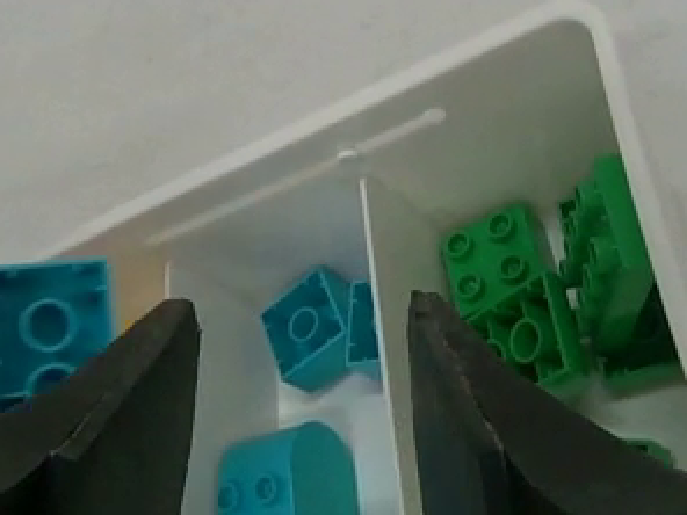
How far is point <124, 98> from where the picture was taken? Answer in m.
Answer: 0.502
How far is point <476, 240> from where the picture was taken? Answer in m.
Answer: 0.308
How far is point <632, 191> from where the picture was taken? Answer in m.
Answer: 0.206
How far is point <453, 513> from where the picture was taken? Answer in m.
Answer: 0.088
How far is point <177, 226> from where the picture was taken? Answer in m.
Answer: 0.314
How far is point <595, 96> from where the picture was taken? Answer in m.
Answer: 0.257
